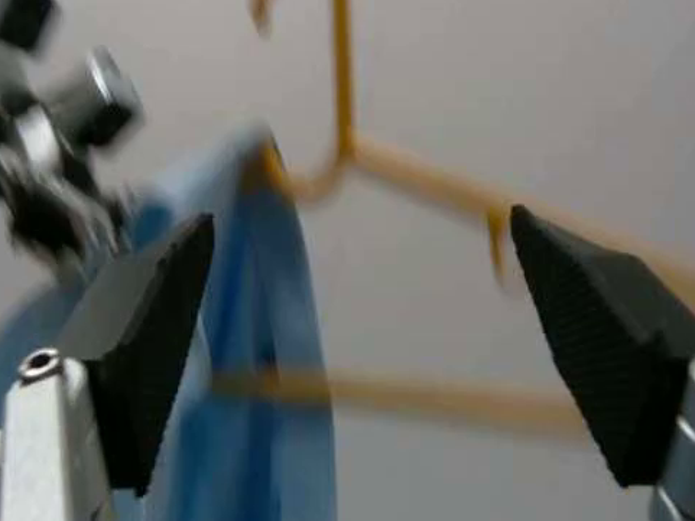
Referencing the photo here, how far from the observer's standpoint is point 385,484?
0.621m

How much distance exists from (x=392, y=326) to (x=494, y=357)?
0.464ft

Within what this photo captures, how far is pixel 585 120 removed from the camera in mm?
682

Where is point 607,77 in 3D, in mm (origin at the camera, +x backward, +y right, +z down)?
(-674, 368, -195)

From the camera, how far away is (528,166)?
0.695m

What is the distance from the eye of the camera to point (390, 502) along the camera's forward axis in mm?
614

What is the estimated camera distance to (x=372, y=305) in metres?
0.697

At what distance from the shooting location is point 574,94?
68.2 centimetres

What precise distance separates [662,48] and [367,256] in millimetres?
465

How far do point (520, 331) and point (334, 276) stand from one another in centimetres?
27.0

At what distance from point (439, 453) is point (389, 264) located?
21.2 cm

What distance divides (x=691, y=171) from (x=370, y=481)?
532 millimetres

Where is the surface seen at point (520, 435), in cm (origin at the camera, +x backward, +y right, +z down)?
(-60.8, 21.9, 16.6)

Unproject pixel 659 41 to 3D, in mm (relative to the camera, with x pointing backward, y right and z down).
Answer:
(-662, 434, -229)

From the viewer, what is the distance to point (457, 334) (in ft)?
2.164

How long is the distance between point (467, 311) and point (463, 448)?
0.139 metres

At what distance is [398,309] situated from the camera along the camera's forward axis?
686 mm

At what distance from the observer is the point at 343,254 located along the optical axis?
72.8 cm
